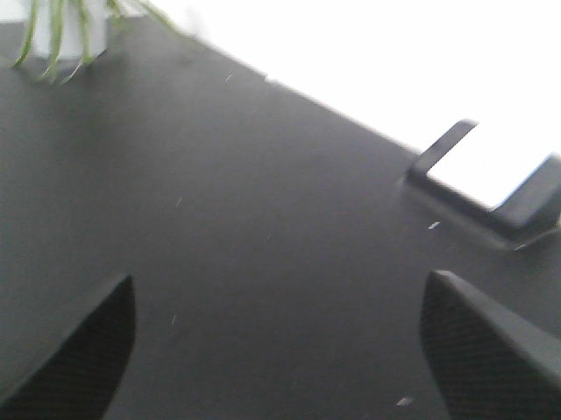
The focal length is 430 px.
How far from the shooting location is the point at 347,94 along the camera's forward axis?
71.9 cm

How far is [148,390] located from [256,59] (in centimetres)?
77.1

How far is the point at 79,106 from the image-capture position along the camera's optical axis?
0.702m

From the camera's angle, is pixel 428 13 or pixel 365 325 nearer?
pixel 365 325

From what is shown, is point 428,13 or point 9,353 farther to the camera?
point 428,13

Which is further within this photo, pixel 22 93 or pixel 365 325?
pixel 22 93

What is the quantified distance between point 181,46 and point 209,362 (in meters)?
0.908

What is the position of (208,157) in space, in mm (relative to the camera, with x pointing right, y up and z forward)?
(-100, 52, 594)

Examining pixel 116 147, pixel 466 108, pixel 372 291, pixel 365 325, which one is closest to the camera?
pixel 365 325

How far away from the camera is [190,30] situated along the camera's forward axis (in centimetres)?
119.3

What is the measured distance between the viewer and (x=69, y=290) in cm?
36.3

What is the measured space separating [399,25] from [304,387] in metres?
0.491

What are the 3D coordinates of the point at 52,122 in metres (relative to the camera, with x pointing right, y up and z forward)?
(-0.337, 0.109, 0.644)

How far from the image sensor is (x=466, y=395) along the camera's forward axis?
0.300 ft

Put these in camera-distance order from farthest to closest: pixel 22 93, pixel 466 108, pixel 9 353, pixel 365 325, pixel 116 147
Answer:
1. pixel 22 93
2. pixel 116 147
3. pixel 466 108
4. pixel 365 325
5. pixel 9 353

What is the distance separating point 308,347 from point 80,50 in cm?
82.7

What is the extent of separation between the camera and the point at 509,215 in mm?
454

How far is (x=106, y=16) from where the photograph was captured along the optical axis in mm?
957

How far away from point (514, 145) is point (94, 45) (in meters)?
0.804

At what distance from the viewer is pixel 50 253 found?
401 mm

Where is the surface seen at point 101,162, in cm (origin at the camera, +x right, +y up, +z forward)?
(-22.9, 4.3, 55.7)

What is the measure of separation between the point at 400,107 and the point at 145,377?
498 mm

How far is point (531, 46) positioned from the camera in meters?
0.461
